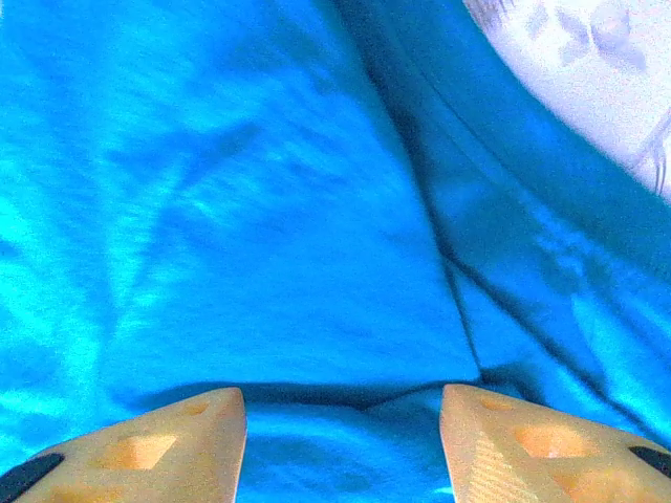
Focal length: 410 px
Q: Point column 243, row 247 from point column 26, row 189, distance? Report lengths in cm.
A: 8.6 cm.
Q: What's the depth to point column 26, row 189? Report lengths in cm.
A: 14.5 cm.
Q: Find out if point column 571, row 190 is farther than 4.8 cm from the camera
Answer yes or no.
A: Yes.
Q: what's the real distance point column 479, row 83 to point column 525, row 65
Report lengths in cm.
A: 1.1 cm.
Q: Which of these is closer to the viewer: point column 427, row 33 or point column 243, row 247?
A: Point column 427, row 33.
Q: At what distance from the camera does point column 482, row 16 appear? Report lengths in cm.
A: 9.4 cm.
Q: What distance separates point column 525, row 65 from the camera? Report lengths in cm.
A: 9.6 cm.
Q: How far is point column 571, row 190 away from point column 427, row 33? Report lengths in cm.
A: 5.3 cm.
